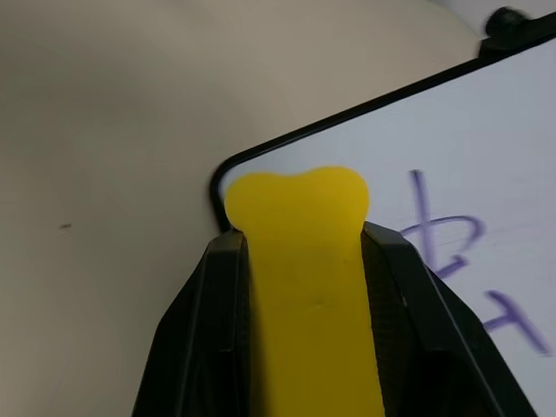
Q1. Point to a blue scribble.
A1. (453, 265)

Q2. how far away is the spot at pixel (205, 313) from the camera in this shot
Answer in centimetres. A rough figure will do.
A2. I'd estimate 7 cm.

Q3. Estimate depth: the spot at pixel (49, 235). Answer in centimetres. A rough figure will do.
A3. About 11 cm.

